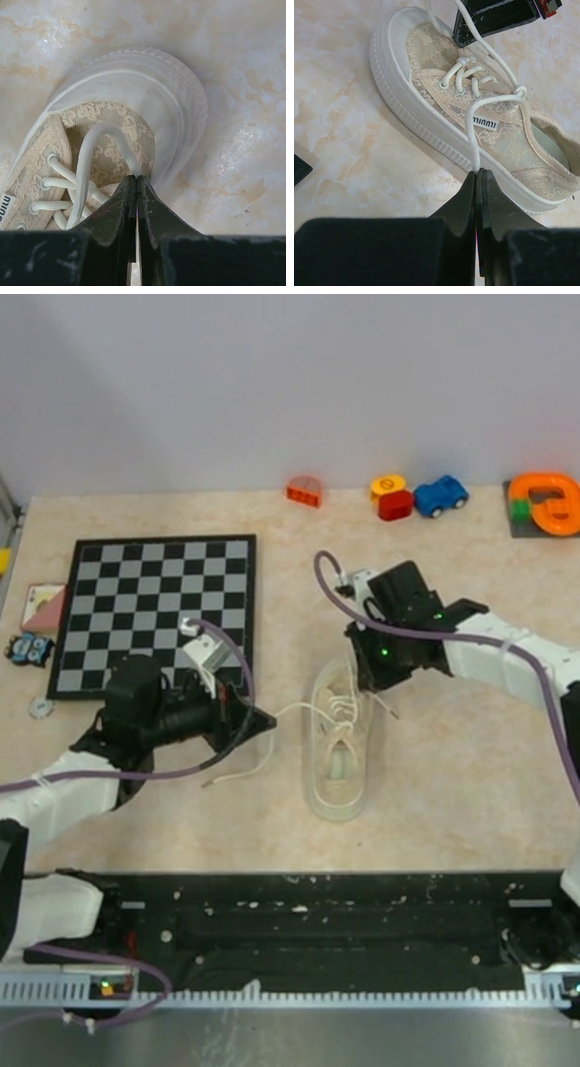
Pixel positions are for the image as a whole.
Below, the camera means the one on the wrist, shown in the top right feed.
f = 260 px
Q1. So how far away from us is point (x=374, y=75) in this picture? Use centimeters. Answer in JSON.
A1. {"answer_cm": 25.7}

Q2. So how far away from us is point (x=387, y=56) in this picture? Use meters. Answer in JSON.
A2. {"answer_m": 0.235}

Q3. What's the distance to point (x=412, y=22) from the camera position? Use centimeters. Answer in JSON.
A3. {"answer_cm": 23.9}

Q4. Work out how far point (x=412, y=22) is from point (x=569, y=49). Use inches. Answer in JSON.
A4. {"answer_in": 11.0}

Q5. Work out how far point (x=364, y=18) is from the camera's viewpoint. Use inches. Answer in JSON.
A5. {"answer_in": 11.3}

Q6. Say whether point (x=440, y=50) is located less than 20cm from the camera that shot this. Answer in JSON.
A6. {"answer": false}

